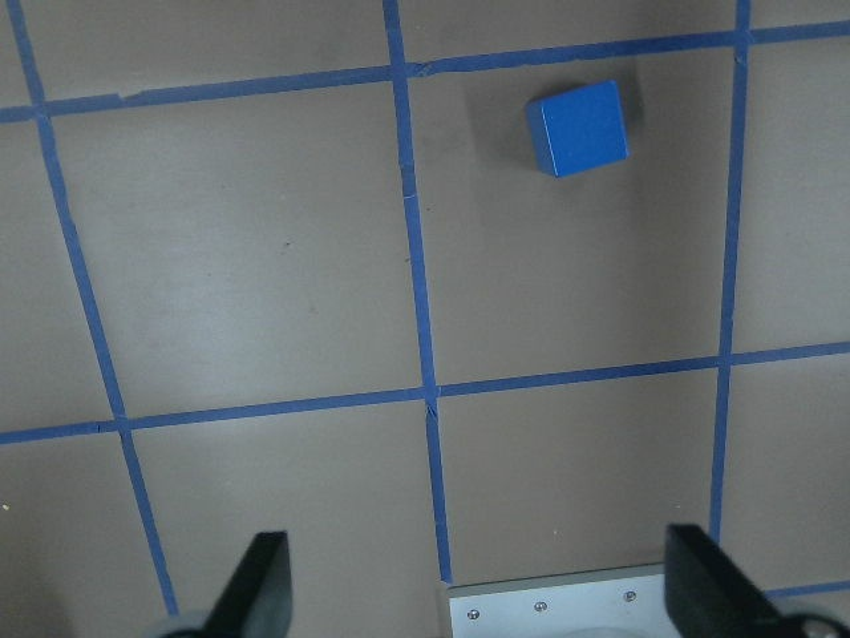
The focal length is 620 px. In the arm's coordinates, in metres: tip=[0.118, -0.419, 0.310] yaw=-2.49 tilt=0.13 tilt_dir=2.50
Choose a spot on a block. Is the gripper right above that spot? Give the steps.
Block: at (577, 125)
Spot straight below the gripper: (428, 296)
Offset right in the picture ≈ 0.094 m
Offset up in the picture ≈ 0.120 m
Picture right, in the arm's axes = (cos(yaw), sin(yaw)) = (cos(-2.49), sin(-2.49)) = (-0.795, -0.606)
Picture up, in the arm's axes = (-sin(yaw), cos(yaw)) = (0.606, -0.795)
Move = offset right * picture right + offset up * picture up = 0.094 * (-0.795, -0.606) + 0.120 * (0.606, -0.795) = (-0.002, -0.152) m
New position = tip + move = (0.118, -0.419) + (-0.002, -0.152) = (0.116, -0.571) m
Length of the move = sqrt((-0.002)^2 + (-0.152)^2) = 0.152 m
Lined up (within 0.02 m)? 0.152 >= 0.02, so no
